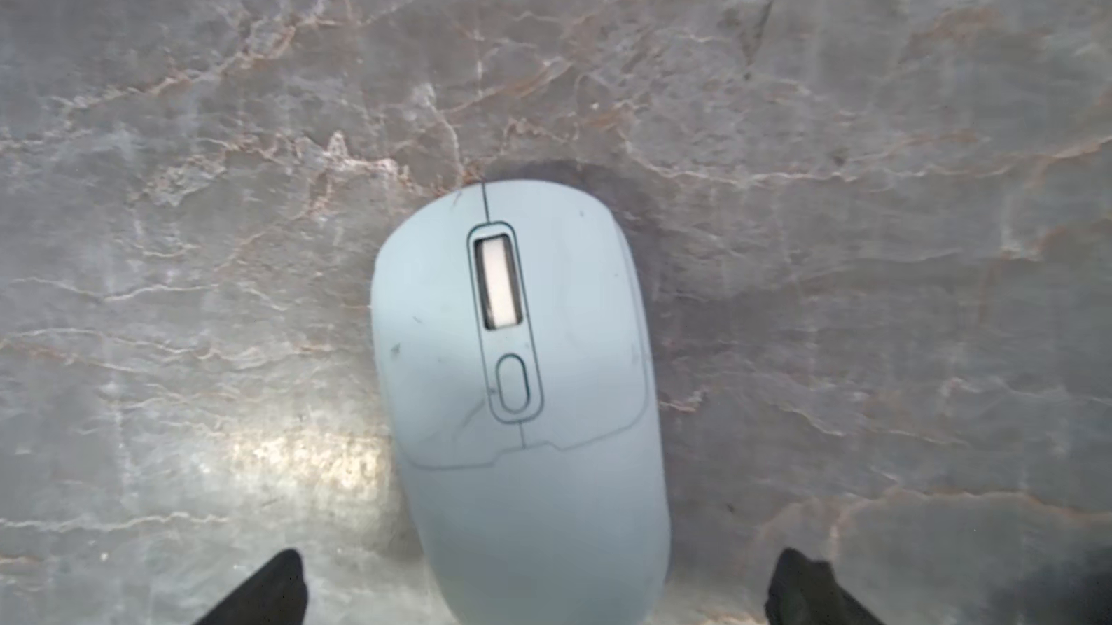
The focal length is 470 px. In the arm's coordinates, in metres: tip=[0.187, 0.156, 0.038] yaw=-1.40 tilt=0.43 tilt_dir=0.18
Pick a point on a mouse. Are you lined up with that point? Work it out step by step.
Mouse: at (510, 325)
Going straight down, the gripper lands at: (531, 586)
Offset right in the picture ≈ -0.005 m
Offset up in the picture ≈ 0.049 m
Picture right, in the arm's axes = (cos(yaw), sin(yaw)) = (cos(-1.40), sin(-1.40)) = (0.170, -0.985)
Picture up, in the arm's axes = (-sin(yaw), cos(yaw)) = (0.985, 0.170)
Move = offset right · picture right + offset up · picture up = -0.005 · (0.170, -0.985) + 0.049 · (0.985, 0.170) = (0.047, 0.013) m
Goal = tip + move = (0.187, 0.156) + (0.047, 0.013) = (0.234, 0.169) m
Length of the move = √(0.047² + 0.013²) = 0.049 m
Lined up (within 0.02 m)? 0.049 ≥ 0.02, so no
